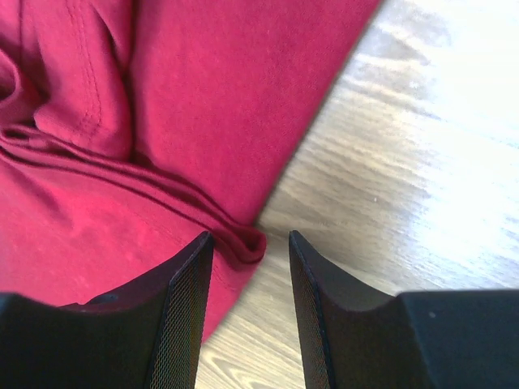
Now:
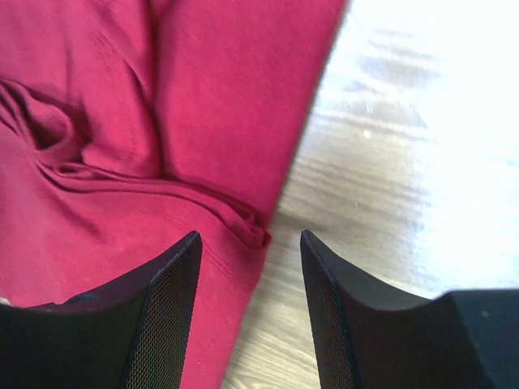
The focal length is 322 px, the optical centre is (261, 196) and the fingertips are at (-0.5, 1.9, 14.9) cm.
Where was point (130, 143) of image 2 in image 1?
[95, 112]
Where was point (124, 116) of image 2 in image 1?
[90, 78]
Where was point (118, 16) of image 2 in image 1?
out of view
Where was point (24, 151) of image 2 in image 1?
out of view
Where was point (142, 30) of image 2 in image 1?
out of view
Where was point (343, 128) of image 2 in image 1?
[375, 104]
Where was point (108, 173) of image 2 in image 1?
[66, 144]
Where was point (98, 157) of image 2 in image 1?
[55, 124]
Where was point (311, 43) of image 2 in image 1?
out of view
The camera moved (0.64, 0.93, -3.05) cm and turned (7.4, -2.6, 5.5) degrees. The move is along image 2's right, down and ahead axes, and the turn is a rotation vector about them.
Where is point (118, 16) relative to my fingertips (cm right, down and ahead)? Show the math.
Match in image 1: out of view, so can't triangulate
Depth ≈ 15.6 cm
Right of the camera ≈ -7.0 cm
Down from the camera ≈ -8.9 cm
From the fingertips = (right, down, depth) - fingertips = (-7.0, -8.9, 15.6) - (-0.5, 1.9, 14.9) = (-6.5, -10.8, 0.7) cm
Would the fingertips close on that exact spot? no
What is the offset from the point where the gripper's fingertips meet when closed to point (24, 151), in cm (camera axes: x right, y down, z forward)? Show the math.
Match in image 1: out of view, so can't triangulate
Depth ≈ 20.8 cm
Right of the camera ≈ -15.5 cm
Down from the camera ≈ -3.0 cm
From the fingertips = (right, down, depth) - fingertips = (-15.5, -3.0, 20.8) - (-0.5, 1.9, 14.9) = (-15.0, -4.9, 5.9) cm
Would the fingertips close on that exact spot? no
